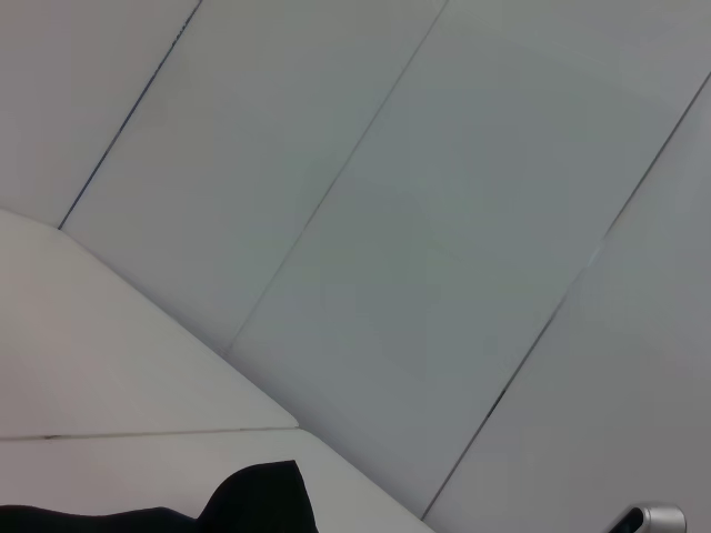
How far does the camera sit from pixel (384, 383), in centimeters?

The camera is 94.8 cm from pixel (384, 383).

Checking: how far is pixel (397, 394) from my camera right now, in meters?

0.938 m or so.

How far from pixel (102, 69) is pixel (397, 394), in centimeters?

Approximately 68.7 cm.

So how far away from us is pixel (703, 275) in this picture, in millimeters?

The depth is 843 mm.

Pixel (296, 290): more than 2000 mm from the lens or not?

no

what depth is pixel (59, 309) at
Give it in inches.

I'd say 31.8 in.

